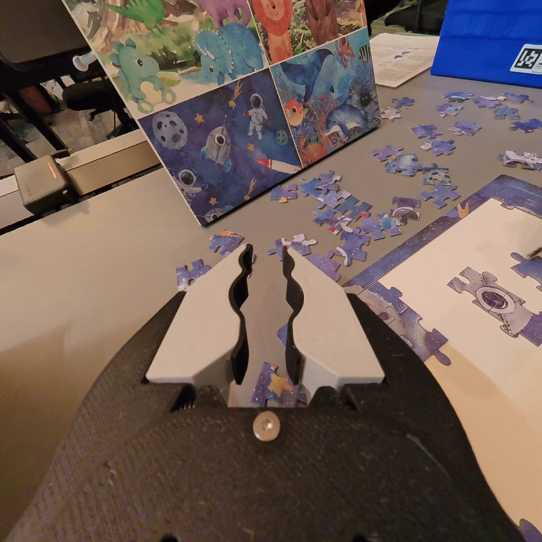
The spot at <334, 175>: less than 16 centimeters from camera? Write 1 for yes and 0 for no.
0
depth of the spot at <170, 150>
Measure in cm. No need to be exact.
Roughly 22 centimeters.
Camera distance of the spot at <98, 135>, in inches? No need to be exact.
It's 84 inches away.
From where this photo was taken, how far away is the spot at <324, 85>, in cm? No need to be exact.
28 centimeters.
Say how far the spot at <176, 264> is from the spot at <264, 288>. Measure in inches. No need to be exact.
I get 4 inches.
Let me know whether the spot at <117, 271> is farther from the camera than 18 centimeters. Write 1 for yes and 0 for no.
1
